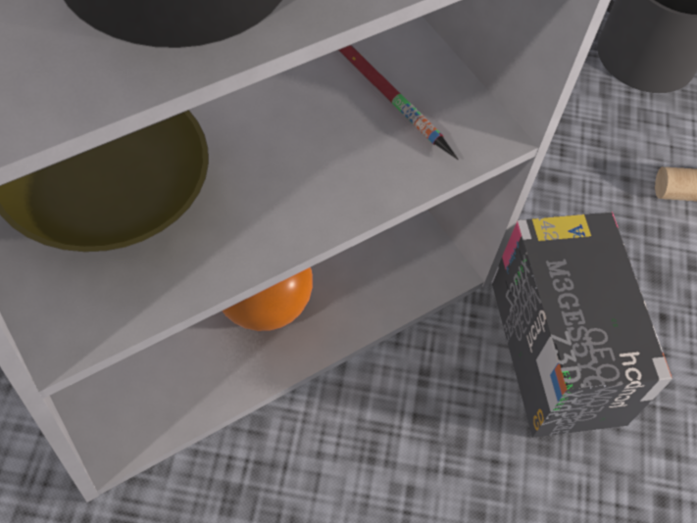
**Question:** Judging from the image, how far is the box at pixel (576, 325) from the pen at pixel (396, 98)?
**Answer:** The direct distance between the box at pixel (576, 325) and the pen at pixel (396, 98) works out to 7 inches.

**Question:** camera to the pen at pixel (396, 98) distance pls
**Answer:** In this image, the depth of the pen at pixel (396, 98) is roughly 20 inches.

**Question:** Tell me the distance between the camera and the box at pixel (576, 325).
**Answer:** Looking through the camera, the box at pixel (576, 325) is about 21 inches away.

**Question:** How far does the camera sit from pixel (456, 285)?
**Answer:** From the lens, pixel (456, 285) is about 24 inches away.

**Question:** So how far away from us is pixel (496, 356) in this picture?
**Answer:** Pixel (496, 356) sits 24 inches from the camera.

